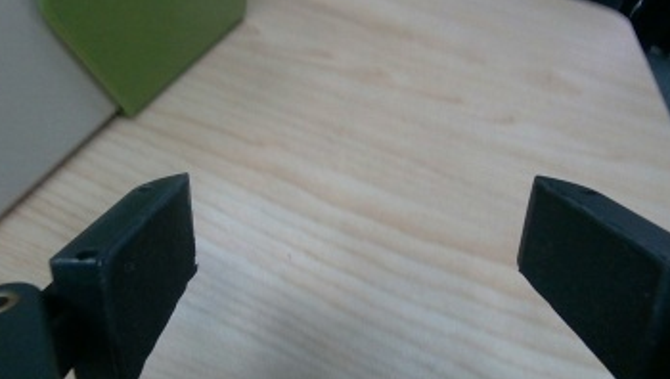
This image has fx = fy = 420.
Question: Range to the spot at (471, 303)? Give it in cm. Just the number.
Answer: 16.2

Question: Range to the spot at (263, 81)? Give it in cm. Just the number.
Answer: 22.9

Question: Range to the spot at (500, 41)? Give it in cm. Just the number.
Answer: 31.9

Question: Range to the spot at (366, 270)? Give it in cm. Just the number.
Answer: 16.2

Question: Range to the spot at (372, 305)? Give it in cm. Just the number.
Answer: 15.3

